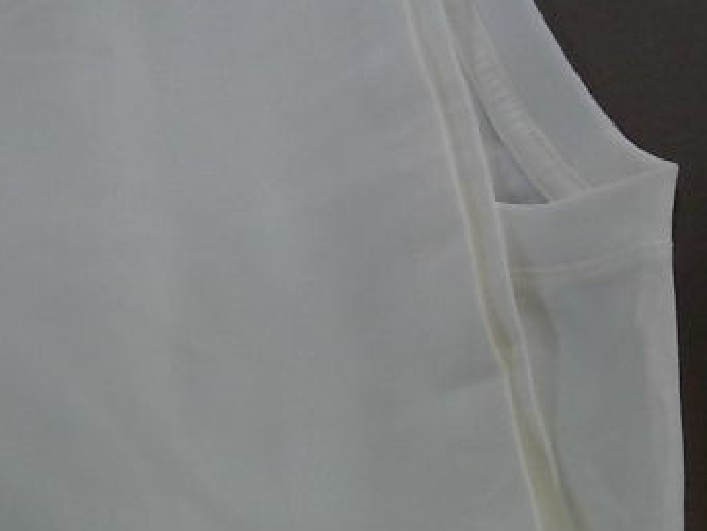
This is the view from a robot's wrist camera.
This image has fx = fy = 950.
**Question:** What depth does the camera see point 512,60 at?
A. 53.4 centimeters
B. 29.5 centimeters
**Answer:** B. 29.5 centimeters

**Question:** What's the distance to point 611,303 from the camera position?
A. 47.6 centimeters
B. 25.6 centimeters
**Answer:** B. 25.6 centimeters

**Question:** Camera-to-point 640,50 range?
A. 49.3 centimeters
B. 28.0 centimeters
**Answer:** B. 28.0 centimeters

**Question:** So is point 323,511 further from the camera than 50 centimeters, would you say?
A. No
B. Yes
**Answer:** A. No

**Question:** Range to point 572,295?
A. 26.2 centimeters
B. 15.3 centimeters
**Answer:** A. 26.2 centimeters

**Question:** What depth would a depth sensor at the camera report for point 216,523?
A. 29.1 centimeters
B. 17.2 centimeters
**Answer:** A. 29.1 centimeters

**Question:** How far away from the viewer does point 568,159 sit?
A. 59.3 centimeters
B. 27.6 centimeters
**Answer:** B. 27.6 centimeters

